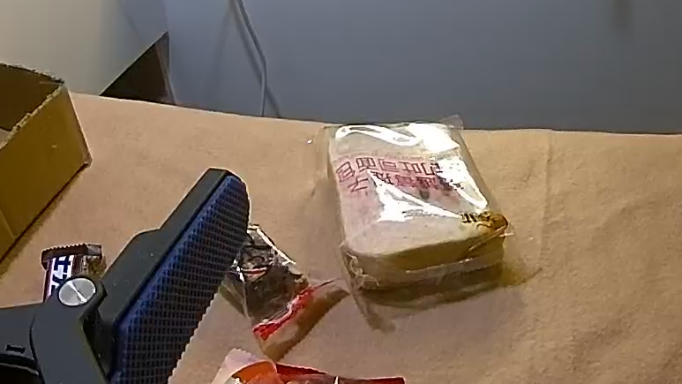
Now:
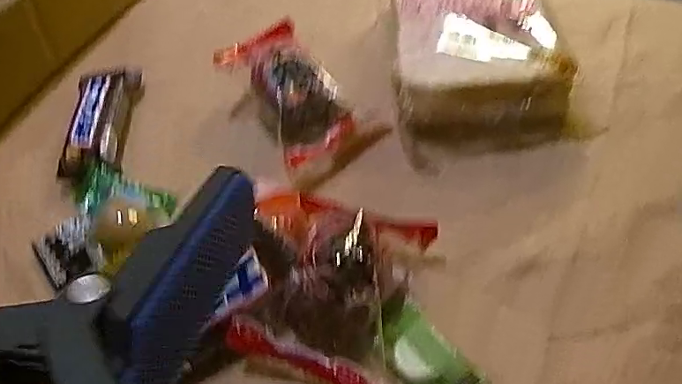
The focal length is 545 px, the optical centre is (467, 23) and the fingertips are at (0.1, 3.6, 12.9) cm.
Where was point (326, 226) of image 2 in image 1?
out of view
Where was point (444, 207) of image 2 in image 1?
[405, 360]
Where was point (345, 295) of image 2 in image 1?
out of view
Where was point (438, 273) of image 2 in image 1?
out of view
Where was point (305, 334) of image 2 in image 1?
out of view
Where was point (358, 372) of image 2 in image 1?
out of view
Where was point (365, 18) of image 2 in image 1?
[302, 184]
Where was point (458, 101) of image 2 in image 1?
[403, 266]
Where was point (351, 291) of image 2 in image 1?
out of view
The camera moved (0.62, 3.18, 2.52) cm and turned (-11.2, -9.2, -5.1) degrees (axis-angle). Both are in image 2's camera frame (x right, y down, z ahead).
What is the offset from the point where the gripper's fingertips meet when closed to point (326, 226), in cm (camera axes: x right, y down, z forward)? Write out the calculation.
Same point in image 1: out of view, so can't triangulate
Depth by eye ≈ 17.9 cm
Right of the camera ≈ -5.0 cm
Down from the camera ≈ 7.2 cm
Offset = (right, down, depth) − fingertips = (-5.0, 7.2, 17.9) − (0.1, 3.6, 12.9) = (-5.1, 3.6, 5.0) cm
Would the fingertips close on that exact spot? no
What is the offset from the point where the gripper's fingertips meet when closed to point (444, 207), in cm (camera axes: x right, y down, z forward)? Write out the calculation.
Same point in image 1: (405, 360)
Lens distortion: too large to triangulate
Depth by eye ≈ 22.2 cm
Right of the camera ≈ -1.0 cm
Down from the camera ≈ 7.8 cm
Offset = (right, down, depth) − fingertips = (-1.0, 7.8, 22.2) − (0.1, 3.6, 12.9) = (-1.1, 4.2, 9.3) cm
Would the fingertips close on that exact spot? no
